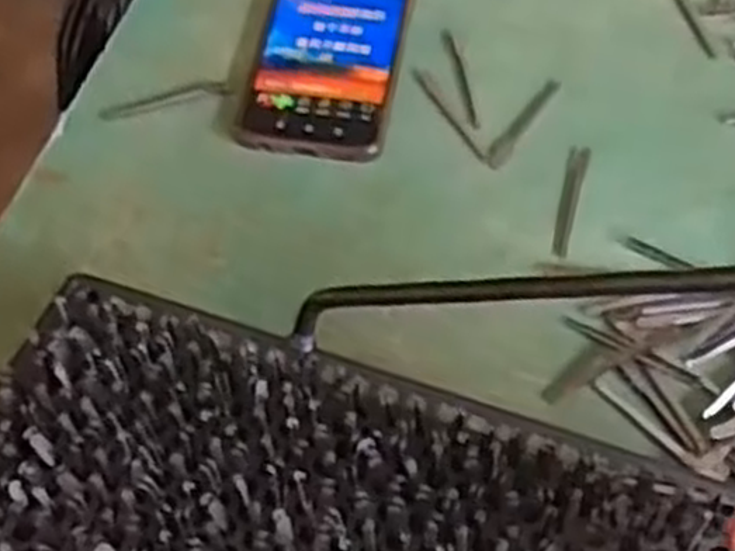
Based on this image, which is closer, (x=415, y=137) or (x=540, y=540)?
(x=540, y=540)

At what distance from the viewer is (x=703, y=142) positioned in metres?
0.547

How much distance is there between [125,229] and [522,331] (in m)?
0.198

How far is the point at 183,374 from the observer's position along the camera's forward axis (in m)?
0.393

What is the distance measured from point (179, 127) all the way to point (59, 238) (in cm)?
8.5

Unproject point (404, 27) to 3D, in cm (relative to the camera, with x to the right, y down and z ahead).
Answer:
(2.0, -13.5, 58.7)

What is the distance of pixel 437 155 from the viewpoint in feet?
1.792

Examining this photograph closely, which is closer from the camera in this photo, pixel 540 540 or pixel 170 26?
pixel 540 540

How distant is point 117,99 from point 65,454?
24.5 cm

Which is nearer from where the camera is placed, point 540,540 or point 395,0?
point 540,540

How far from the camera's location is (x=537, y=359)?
18.97 inches

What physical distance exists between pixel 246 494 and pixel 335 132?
0.772 feet

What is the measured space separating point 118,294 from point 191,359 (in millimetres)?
58

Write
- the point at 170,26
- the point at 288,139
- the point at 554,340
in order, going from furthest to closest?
the point at 170,26, the point at 288,139, the point at 554,340

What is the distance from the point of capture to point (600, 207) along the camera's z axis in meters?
0.526

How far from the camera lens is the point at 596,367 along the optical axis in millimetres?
476

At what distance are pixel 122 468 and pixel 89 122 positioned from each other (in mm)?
239

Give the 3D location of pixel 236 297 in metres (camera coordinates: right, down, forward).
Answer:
(-0.062, 0.010, 0.506)

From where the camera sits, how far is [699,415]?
460mm

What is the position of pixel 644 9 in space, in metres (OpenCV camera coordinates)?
(0.154, -0.148, 0.596)

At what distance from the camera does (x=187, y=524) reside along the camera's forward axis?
0.366 metres

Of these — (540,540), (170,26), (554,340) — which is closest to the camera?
(540,540)

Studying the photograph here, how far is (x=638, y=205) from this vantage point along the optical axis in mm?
527
